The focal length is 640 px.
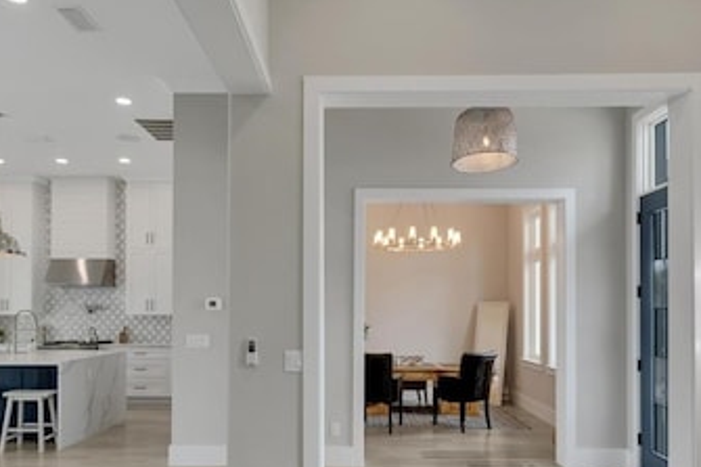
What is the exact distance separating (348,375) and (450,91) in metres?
2.93

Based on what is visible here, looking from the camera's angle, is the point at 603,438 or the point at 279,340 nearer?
the point at 279,340

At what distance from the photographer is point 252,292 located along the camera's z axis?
3521 millimetres

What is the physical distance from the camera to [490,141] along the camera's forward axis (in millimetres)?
4611

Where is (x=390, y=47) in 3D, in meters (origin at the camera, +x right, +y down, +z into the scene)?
(0.22, -1.02, 3.68)

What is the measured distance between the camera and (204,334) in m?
5.84

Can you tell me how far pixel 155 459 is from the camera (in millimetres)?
5751

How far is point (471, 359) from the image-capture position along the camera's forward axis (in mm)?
7031

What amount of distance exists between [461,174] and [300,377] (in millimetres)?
2998

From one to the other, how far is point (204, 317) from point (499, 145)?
306 centimetres

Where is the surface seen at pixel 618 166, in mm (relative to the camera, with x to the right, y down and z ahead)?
(2386, -572, 5774)

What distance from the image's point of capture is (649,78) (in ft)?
11.8

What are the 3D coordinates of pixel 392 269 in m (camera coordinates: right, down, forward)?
(0.64, 0.57, 9.69)

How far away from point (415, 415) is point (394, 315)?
183cm

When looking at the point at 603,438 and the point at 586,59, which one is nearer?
the point at 586,59

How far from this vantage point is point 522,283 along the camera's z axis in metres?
8.94

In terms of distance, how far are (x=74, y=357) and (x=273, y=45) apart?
4.49m

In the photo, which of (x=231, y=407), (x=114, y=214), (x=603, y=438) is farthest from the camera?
(x=114, y=214)

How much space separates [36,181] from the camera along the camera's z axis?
9.27 m

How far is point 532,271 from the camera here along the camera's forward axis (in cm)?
860

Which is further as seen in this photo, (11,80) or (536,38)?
(11,80)

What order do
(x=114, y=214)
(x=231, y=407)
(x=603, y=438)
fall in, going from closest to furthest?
(x=231, y=407) < (x=603, y=438) < (x=114, y=214)

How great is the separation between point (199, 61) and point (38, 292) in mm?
5681
